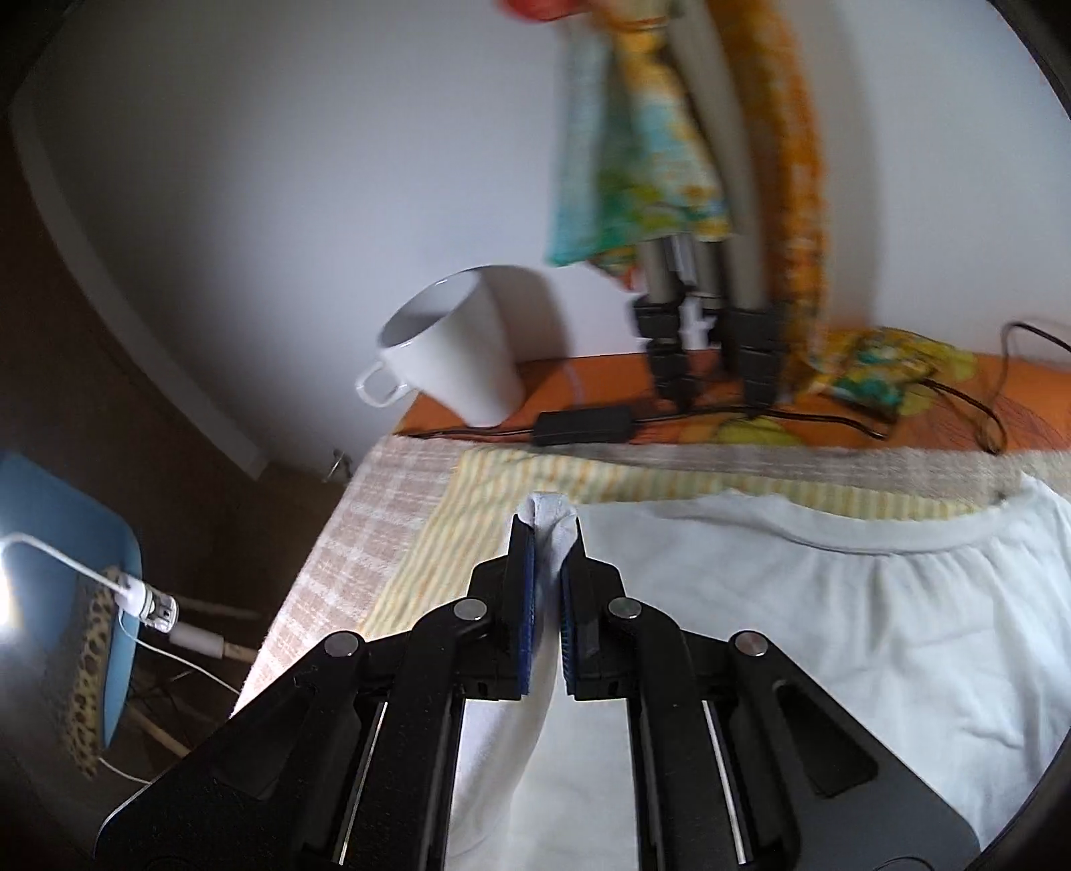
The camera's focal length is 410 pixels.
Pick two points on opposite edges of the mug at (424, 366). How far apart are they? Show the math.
Actual span ≈ 10.9 cm
Edge pixels: (355, 389), (506, 339)
Span in pixels = √((506 − 355)² + (389 − 339)²) = 159 px
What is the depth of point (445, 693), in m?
0.050
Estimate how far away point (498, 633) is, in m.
0.070
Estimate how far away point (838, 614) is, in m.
0.116
